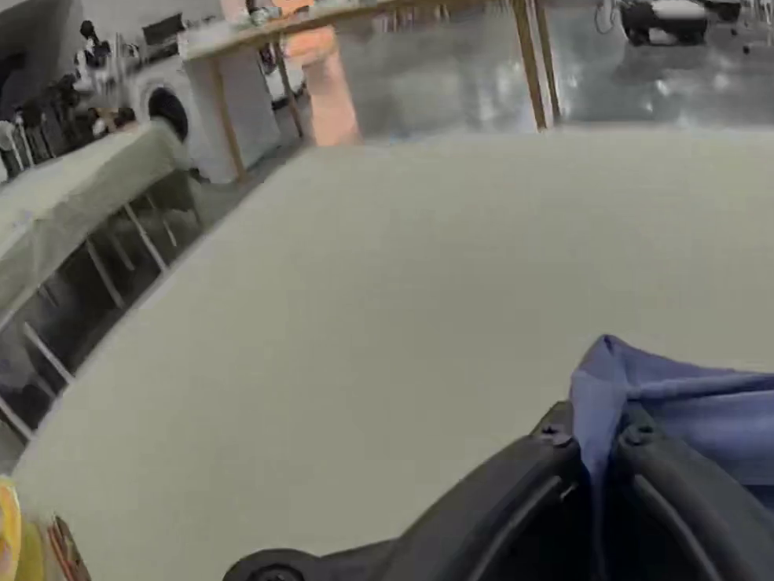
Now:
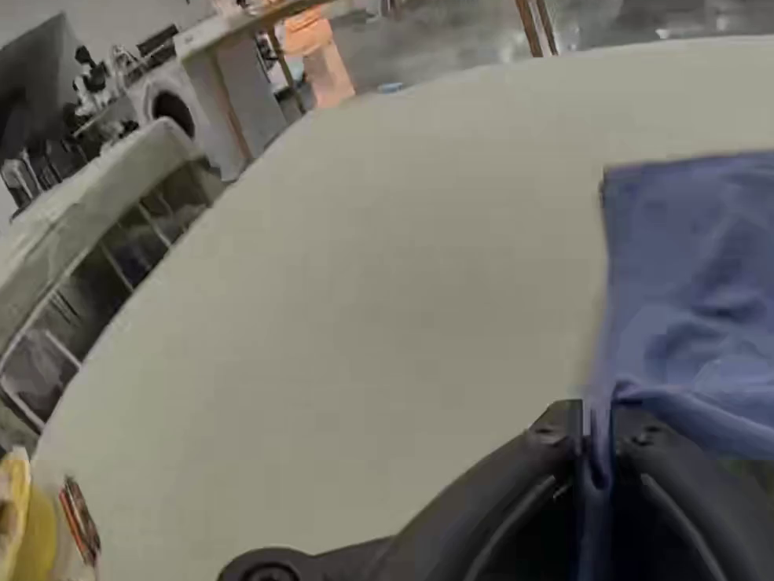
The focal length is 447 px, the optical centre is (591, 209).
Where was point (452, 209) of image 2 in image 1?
[443, 306]
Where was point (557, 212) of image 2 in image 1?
[547, 328]
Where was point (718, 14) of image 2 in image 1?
[719, 72]
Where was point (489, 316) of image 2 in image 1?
[477, 436]
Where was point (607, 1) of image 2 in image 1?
[610, 47]
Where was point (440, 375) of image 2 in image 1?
[429, 491]
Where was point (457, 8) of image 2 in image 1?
[462, 34]
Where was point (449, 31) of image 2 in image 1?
[452, 58]
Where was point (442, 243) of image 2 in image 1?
[433, 345]
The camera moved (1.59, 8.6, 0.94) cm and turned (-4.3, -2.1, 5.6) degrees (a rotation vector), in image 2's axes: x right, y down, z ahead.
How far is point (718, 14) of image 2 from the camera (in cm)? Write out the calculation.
In image 1: (719, 72)
Lens distortion: too large to triangulate
Depth ≈ 274.4 cm
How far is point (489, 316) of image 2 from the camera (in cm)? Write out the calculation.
In image 1: (477, 436)
Lens distortion: too large to triangulate
Depth ≈ 34.0 cm
